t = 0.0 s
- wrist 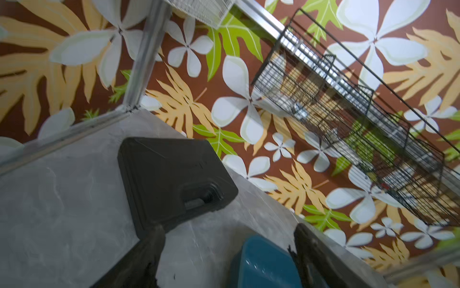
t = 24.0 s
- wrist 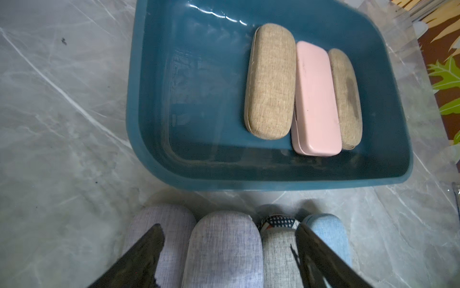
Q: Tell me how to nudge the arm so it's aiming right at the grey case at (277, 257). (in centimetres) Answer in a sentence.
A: Before approaching the grey case at (277, 257), the arm must first move 4 cm to the right and 6 cm down.
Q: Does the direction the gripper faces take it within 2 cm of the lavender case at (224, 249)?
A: no
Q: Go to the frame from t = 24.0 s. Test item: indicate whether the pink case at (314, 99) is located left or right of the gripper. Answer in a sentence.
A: The lateral correction needed for the pink case at (314, 99) is to the right.
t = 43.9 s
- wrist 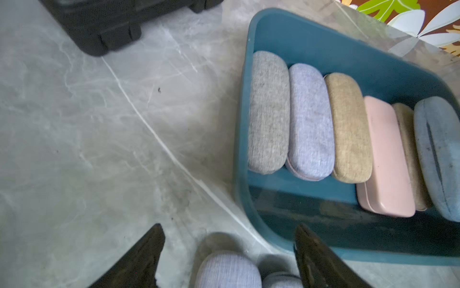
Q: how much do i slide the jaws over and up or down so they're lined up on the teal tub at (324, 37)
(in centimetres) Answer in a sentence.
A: To line the gripper up with the teal tub at (324, 37), it should move 13 cm to the right and 11 cm up.
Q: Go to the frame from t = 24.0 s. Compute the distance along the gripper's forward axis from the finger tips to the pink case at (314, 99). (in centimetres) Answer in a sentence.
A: Moving straight along its axis, the tool tip reaches the level of the pink case at (314, 99) after 17 cm.
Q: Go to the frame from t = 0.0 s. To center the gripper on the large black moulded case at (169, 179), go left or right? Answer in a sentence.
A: To center on the large black moulded case at (169, 179), the arm must translate left.
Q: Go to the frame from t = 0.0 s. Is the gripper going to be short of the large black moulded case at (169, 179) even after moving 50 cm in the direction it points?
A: no
